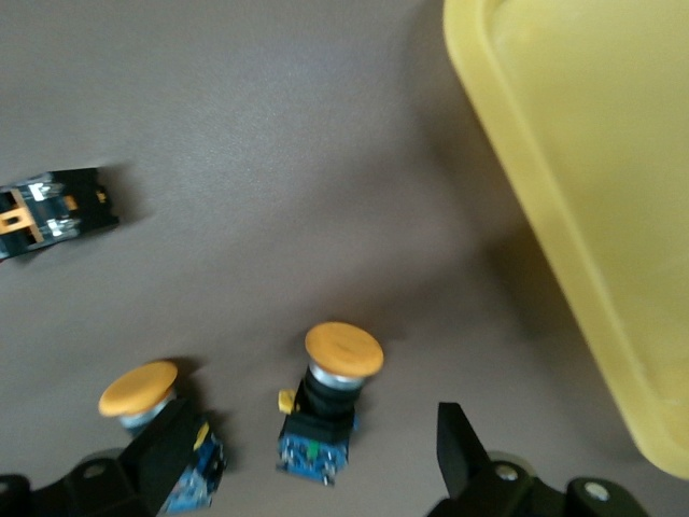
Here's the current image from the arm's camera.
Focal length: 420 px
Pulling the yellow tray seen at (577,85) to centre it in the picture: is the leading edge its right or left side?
left
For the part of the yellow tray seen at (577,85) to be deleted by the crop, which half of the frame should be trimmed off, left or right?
right
